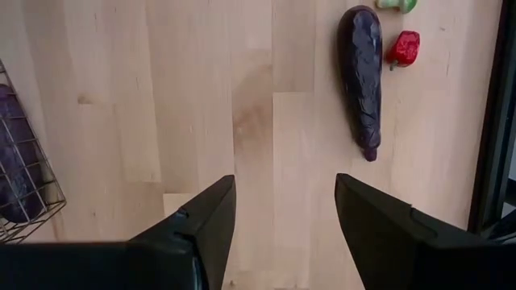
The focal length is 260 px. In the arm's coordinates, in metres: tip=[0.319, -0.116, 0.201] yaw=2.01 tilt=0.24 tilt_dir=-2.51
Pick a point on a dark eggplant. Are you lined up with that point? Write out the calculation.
Dark eggplant: pixel (22, 192)
Where the gripper would land: (273, 139)
Offset right in the picture ≈ -0.298 m
Offset up in the picture ≈ -0.065 m
Picture right, in the arm's axes = (cos(yaw), sin(yaw)) = (cos(2.01), sin(2.01)) = (-0.425, 0.905)
Picture up, in the arm's axes = (-sin(yaw), cos(yaw)) = (-0.905, -0.425)
Move = offset right × picture right + offset up × picture up = -0.298 × (-0.425, 0.905) + (-0.065) × (-0.905, -0.425) = (0.185, -0.242) m
Target = tip + move = (0.319, -0.116) + (0.185, -0.242) = (0.504, -0.358) m
Length of the move = √(0.185² + (-0.242)²) = 0.305 m
Lined up (within 0.02 m)? 0.305 ≥ 0.02, so no
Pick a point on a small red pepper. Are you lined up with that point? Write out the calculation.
Small red pepper: pixel (401, 55)
Where the gripper would land: (273, 139)
Offset right in the picture ≈ 0.129 m
Offset up in the picture ≈ 0.091 m
Picture right, in the arm's axes = (cos(yaw), sin(yaw)) = (cos(2.01), sin(2.01)) = (-0.425, 0.905)
Picture up, in the arm's axes = (-sin(yaw), cos(yaw)) = (-0.905, -0.425)
Move = offset right × picture right + offset up × picture up = 0.129 × (-0.425, 0.905) + 0.091 × (-0.905, -0.425) = (-0.137, 0.078) m
Target = tip + move = (0.319, -0.116) + (-0.137, 0.078) = (0.182, -0.038) m
Length of the move = √((-0.137)² + 0.078²) = 0.158 m
Lined up (within 0.02 m)? 0.158 ≥ 0.02, so no
